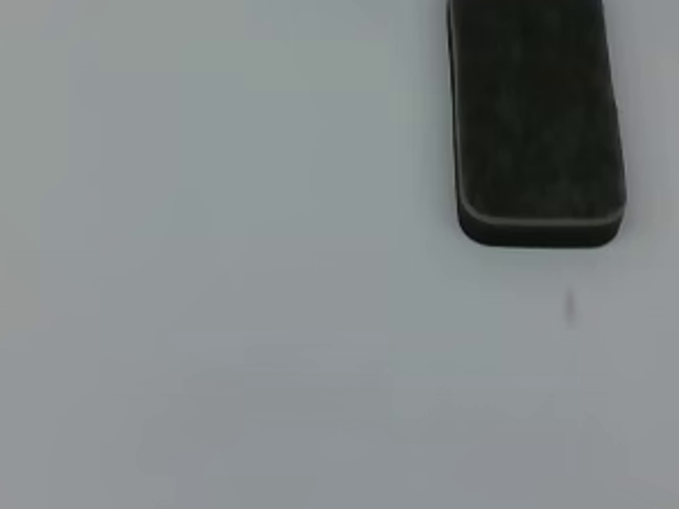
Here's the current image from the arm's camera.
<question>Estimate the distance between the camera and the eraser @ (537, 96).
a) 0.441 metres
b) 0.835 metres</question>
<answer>a</answer>
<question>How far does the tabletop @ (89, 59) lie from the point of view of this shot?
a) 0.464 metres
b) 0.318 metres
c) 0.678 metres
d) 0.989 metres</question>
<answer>a</answer>
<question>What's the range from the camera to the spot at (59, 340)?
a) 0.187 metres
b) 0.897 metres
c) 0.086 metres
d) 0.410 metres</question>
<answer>d</answer>
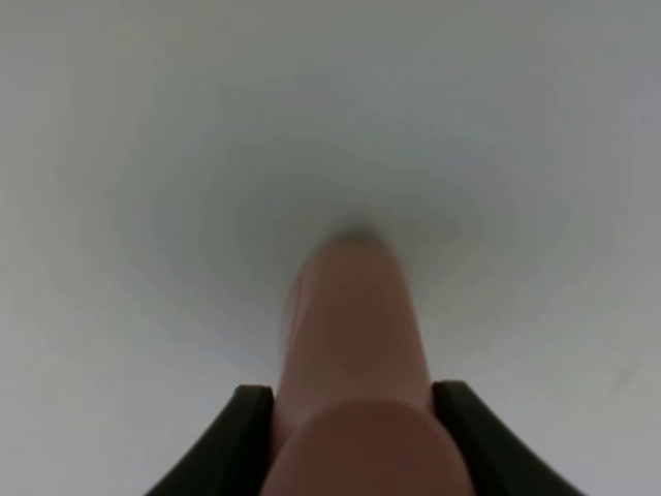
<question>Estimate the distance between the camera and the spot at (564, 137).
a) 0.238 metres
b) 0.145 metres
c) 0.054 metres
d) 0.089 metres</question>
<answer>b</answer>
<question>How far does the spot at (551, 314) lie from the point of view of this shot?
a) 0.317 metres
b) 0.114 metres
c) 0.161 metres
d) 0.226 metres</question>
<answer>c</answer>
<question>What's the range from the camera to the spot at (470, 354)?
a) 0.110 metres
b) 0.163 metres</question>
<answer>b</answer>
